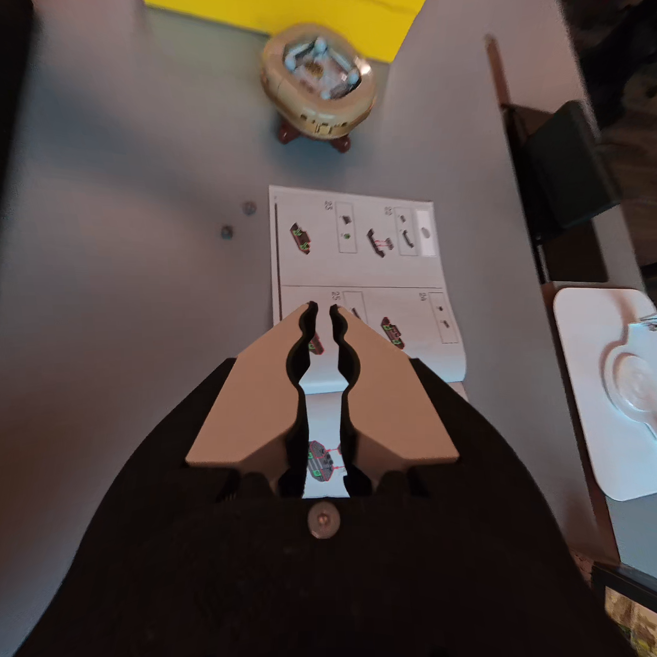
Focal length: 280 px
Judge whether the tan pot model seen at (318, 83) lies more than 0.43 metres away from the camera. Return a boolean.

false

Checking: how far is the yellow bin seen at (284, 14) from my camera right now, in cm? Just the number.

28.1

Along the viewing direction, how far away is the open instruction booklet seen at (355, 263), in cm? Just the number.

26.6

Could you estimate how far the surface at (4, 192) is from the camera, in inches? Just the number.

8.1

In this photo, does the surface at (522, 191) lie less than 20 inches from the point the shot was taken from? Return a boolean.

true

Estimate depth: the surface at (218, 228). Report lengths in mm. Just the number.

241

